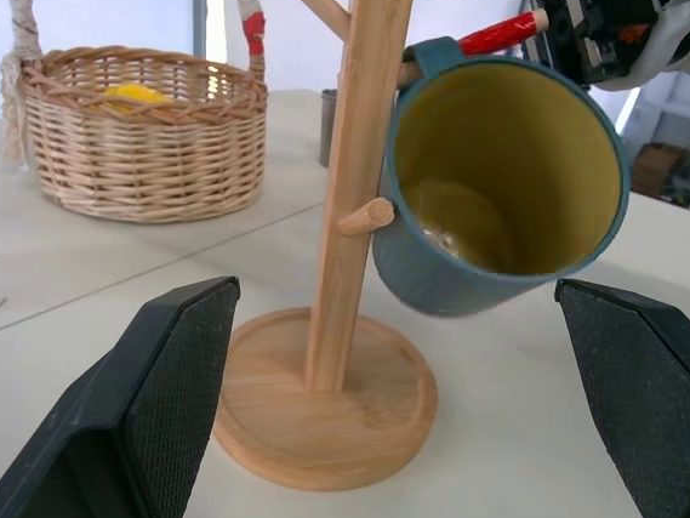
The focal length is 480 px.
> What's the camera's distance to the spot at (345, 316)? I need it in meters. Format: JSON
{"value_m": 0.228}
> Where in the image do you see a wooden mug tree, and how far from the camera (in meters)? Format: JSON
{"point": [338, 267], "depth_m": 0.212}
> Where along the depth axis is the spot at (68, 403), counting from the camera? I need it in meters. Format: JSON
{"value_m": 0.062}
